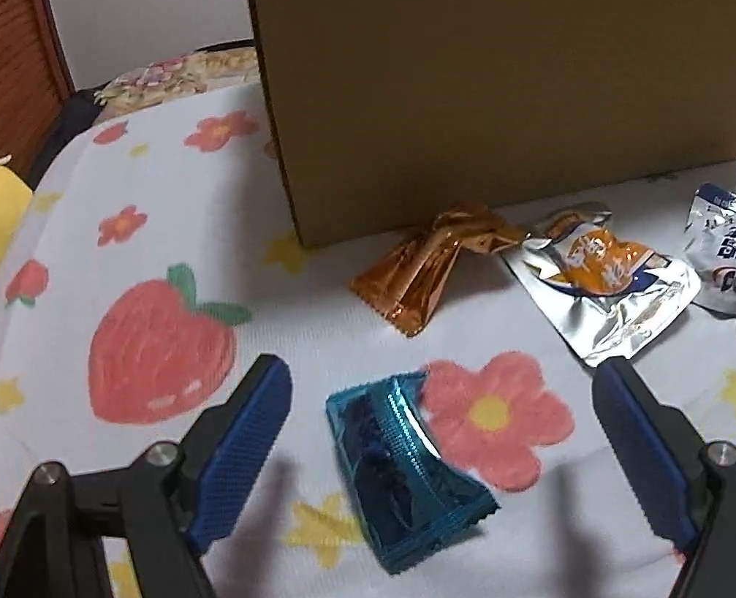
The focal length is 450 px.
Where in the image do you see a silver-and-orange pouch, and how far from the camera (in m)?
[609,290], 0.161 m

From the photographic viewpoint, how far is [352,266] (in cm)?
19.7

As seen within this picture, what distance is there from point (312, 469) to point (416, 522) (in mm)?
40

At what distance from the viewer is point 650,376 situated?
0.473 feet

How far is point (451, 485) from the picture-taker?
11.7cm

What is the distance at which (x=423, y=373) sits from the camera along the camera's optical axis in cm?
14.3

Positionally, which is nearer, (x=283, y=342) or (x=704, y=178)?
(x=283, y=342)

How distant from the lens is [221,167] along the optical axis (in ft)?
0.847

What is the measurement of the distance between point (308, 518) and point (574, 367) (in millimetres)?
108

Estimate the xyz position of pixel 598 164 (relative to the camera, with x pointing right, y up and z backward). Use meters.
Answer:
(0.118, 0.068, -0.202)

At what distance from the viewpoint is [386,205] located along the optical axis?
0.194 meters

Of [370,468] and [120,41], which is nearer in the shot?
[370,468]

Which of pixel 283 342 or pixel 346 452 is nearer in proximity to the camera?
pixel 346 452

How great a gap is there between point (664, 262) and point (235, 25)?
2026 mm

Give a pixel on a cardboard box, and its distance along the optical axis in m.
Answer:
(507, 85), 0.155 m

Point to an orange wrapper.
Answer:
(434, 265)

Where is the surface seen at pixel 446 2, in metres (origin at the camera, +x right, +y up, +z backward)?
(0.023, 0.098, -0.124)

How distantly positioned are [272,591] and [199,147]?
263 mm

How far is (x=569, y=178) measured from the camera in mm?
205

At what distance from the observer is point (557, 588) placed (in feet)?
0.344

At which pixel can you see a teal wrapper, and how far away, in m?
[401, 469], 0.121 m
